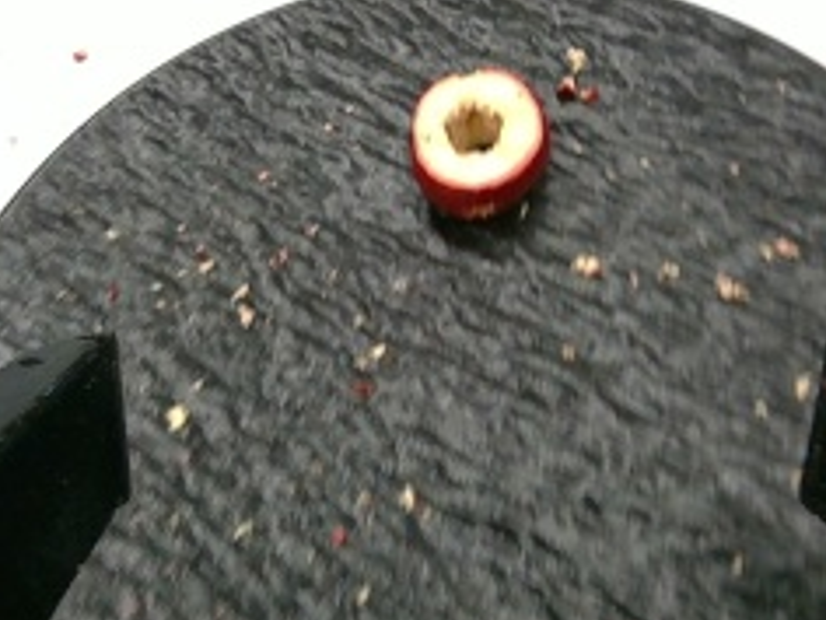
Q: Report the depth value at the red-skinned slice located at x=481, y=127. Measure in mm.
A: About 155 millimeters
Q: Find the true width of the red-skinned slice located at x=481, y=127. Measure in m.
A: About 0.027 meters
